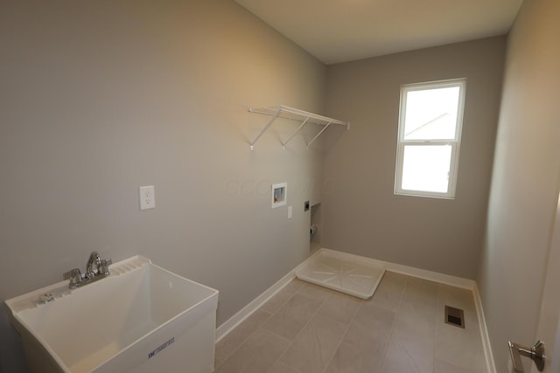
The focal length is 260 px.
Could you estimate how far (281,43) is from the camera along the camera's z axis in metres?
2.47

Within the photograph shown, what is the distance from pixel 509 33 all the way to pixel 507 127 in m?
0.97

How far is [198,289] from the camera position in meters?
1.24

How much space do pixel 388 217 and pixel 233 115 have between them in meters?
2.26

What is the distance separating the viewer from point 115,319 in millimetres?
1286

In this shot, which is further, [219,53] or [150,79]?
[219,53]

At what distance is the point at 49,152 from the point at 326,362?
203 cm

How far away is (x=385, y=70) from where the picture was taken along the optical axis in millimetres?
3021

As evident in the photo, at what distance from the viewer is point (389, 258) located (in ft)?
10.7

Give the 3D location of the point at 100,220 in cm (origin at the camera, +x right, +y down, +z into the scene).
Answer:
(-88, 17, 128)

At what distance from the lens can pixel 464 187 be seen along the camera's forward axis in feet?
9.00

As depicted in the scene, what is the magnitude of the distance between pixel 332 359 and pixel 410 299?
4.01ft

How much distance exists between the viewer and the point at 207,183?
185 cm

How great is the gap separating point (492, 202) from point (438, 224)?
2.14ft

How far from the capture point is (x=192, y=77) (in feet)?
5.45

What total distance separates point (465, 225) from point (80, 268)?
329cm

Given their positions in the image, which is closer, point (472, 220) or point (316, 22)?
point (316, 22)

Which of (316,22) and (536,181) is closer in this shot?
(536,181)

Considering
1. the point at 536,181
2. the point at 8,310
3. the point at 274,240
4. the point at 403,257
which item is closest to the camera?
the point at 8,310

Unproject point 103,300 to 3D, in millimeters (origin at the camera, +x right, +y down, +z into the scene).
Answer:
(-829, 535, 1234)

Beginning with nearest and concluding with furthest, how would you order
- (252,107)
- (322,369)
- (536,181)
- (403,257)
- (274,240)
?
(536,181), (322,369), (252,107), (274,240), (403,257)

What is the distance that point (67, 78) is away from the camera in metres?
1.13

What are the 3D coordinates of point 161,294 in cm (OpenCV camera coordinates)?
(-62, 57, 137)
